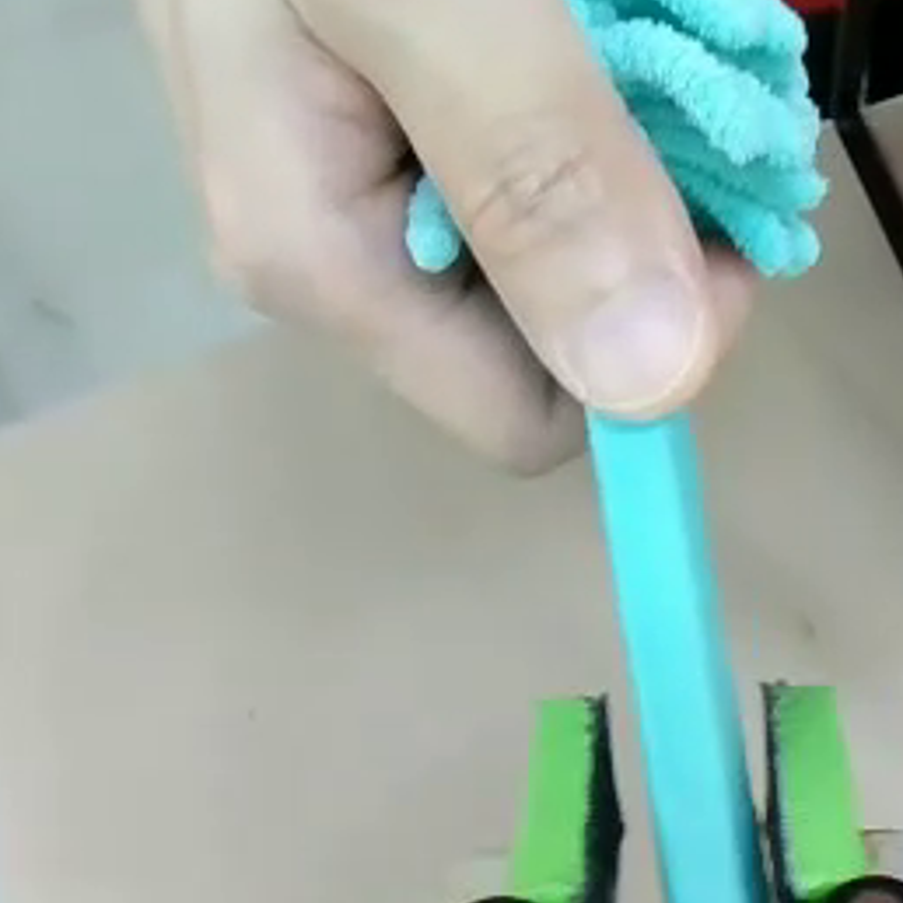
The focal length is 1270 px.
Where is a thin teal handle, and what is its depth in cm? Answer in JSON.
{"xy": [642, 463], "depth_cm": 14.1}
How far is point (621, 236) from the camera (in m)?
0.132
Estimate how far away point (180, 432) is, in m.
0.461
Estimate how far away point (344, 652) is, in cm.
43.0
